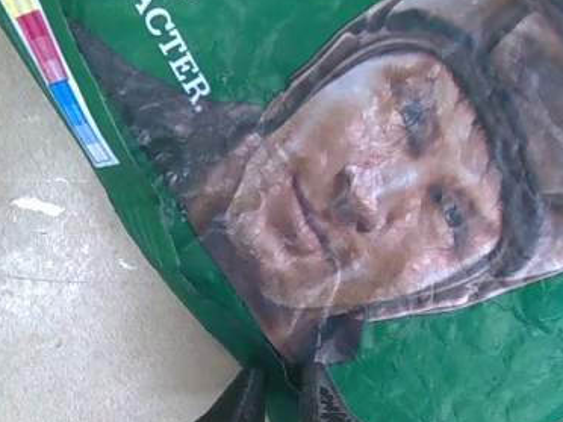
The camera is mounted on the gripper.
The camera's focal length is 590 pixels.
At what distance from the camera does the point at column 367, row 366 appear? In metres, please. 0.146 metres
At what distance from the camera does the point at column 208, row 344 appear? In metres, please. 0.146 metres
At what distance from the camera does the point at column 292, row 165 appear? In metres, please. 0.134 metres
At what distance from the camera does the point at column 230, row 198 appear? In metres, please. 0.134 metres
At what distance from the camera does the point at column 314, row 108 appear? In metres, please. 0.133 metres
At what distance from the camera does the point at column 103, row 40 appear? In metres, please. 0.124 metres
